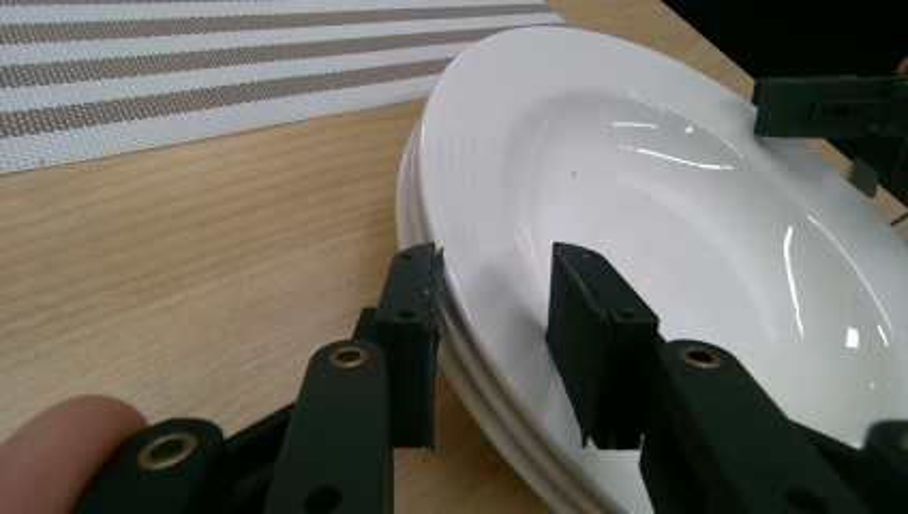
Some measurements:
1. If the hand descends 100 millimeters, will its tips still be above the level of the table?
no
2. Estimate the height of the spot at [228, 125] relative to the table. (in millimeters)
0
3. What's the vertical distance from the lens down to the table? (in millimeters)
138
